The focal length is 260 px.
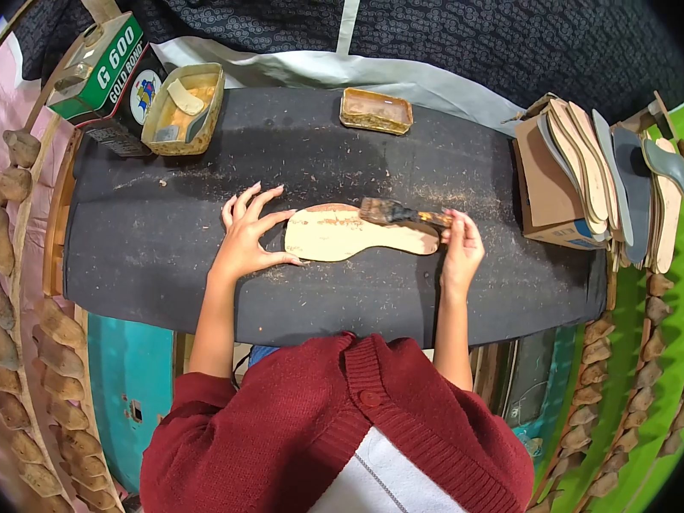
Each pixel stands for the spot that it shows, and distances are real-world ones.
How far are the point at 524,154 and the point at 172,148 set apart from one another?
643mm

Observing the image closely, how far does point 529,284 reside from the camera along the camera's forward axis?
0.46 m

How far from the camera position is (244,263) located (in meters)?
0.34

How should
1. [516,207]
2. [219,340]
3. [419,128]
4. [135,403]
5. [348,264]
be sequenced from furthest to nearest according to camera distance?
1. [135,403]
2. [516,207]
3. [419,128]
4. [348,264]
5. [219,340]

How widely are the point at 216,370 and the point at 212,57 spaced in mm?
723

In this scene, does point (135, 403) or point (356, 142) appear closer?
point (356, 142)

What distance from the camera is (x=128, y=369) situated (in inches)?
21.40

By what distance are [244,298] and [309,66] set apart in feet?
1.85

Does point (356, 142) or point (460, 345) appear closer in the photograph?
point (460, 345)

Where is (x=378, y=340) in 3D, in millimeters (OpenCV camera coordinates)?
(43, 97, 290)

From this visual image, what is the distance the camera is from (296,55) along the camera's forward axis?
0.49m

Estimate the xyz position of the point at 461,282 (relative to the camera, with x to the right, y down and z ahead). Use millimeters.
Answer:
(169, 36, 345)

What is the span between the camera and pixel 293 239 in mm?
378

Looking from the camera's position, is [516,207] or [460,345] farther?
[516,207]

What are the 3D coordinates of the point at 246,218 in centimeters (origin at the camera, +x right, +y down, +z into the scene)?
(-13.1, -5.2, 34.1)

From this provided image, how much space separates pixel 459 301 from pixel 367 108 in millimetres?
361

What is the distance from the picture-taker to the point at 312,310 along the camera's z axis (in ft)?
1.28

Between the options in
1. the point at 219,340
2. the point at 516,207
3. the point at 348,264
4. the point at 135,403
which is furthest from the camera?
the point at 135,403

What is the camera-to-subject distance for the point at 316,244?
0.39m

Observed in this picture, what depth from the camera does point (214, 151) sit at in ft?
1.35

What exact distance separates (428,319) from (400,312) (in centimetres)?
5.1

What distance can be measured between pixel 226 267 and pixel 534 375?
1.06 meters

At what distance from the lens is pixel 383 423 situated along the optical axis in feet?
0.62
